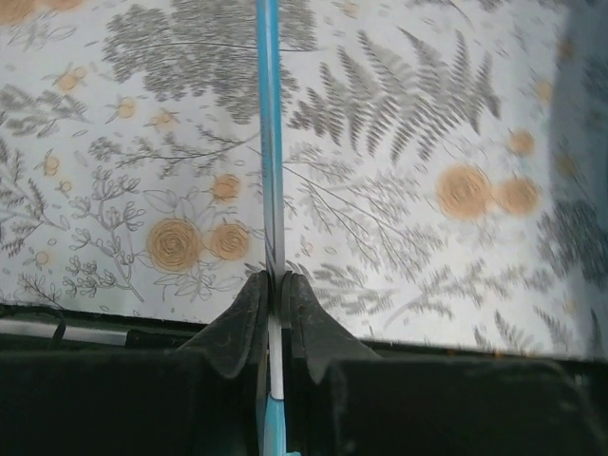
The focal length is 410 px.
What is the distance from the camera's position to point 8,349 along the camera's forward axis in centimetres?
27.9

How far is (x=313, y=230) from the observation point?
0.299 meters

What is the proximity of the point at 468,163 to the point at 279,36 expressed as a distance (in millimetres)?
167

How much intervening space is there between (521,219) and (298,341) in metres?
0.276

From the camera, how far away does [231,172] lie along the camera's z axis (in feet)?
0.971

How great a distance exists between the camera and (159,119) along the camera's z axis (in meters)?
0.294

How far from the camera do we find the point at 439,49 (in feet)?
1.004

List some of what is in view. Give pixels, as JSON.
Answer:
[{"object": "blue shaft", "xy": [269, 132]}]

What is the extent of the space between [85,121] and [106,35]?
65 millimetres

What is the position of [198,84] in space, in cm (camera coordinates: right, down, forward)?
(-7.8, -10.5, 29.6)

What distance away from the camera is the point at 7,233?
28.6cm

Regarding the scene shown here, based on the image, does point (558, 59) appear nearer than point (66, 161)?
No

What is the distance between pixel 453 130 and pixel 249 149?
0.151 m

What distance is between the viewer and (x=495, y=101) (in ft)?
1.010

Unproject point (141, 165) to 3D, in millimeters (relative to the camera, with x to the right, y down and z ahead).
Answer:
(-119, -45, 292)

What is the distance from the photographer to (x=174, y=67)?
295 millimetres

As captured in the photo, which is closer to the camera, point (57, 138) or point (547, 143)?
point (57, 138)
